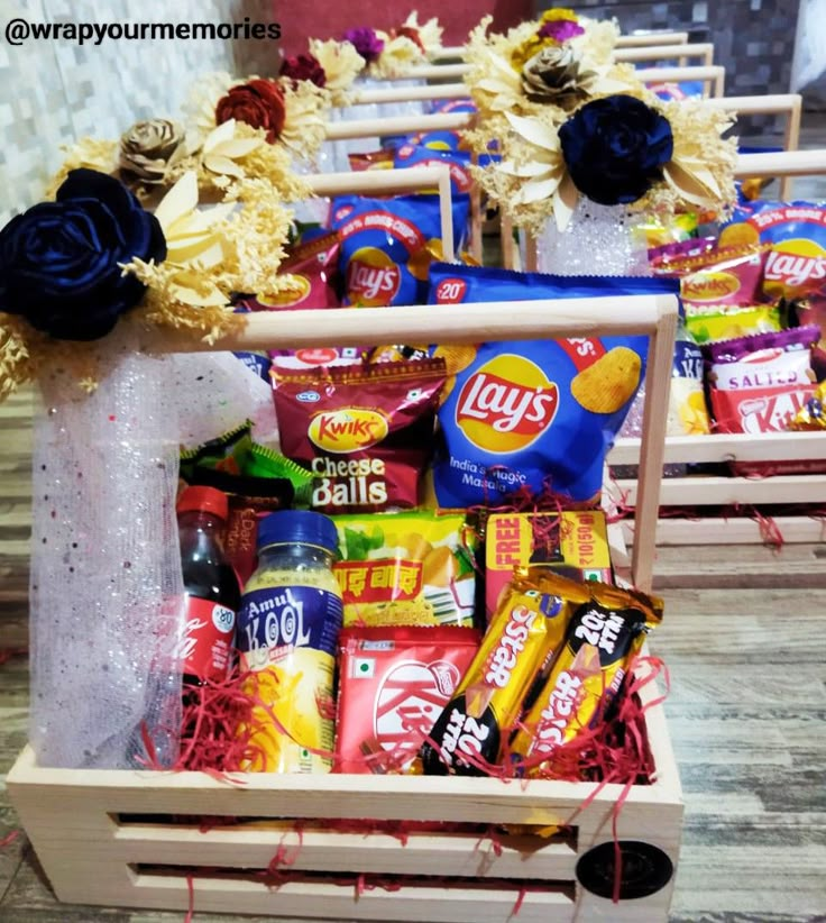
the dark soft drink bottle seen at (207, 586) z-depth: 75.9 centimetres
direct distance the blue lay's chips packet seen at (533, 393)–the dark soft drink bottle seen at (207, 586): 23.0 centimetres
estimated depth of the blue lay's chips packet seen at (533, 393): 82.5 centimetres
point (783, 220) to the amul kool bottle seen at (291, 642) straight line: 63.1 centimetres
the amul kool bottle seen at (291, 642) depth (from camera): 72.8 centimetres
camera depth of the white mesh ribbon seen at (118, 547): 69.0 centimetres
